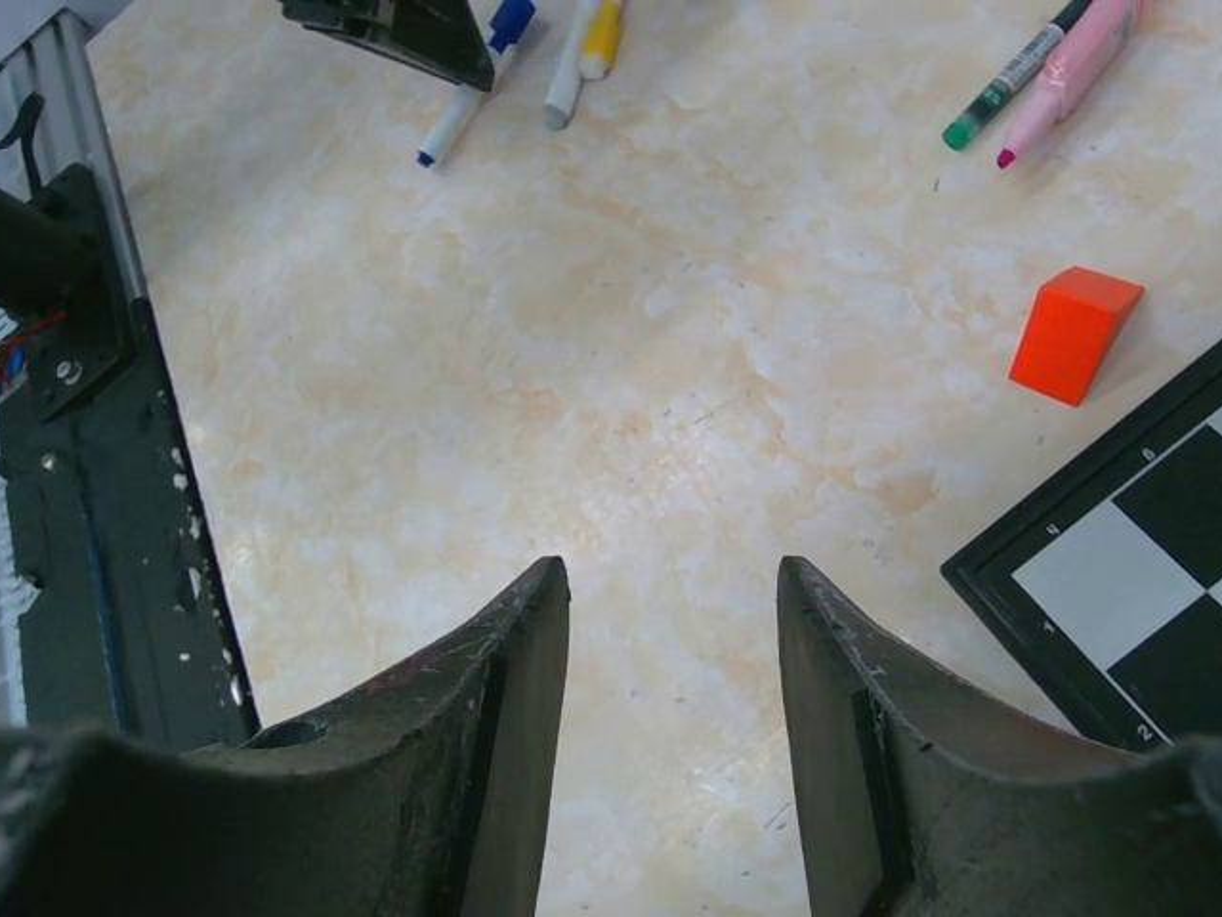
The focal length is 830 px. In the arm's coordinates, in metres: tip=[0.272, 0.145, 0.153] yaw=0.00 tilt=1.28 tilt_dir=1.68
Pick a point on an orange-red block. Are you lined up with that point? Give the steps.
Orange-red block: at (1085, 300)
Spot straight below the gripper: (824, 681)
Gap right in the image ~ 0.095 m
Gap up in the image ~ 0.110 m
Image right, in the arm's axes = (cos(yaw), sin(yaw)) = (cos(0.00), sin(0.00)) = (1.000, 0.000)
Image up, in the arm's axes = (-sin(yaw), cos(yaw)) = (0.000, 1.000)
Move = gap right * image right + gap up * image up = 0.095 * (1.000, 0.000) + 0.110 * (0.000, 1.000) = (0.095, 0.110) m
Goal = tip + move = (0.272, 0.145) + (0.095, 0.110) = (0.367, 0.255) m
Distance to move = sqrt(0.095**2 + 0.110**2) = 0.145 m
Lined up (within 0.02 m)? 0.145 >= 0.02, so no
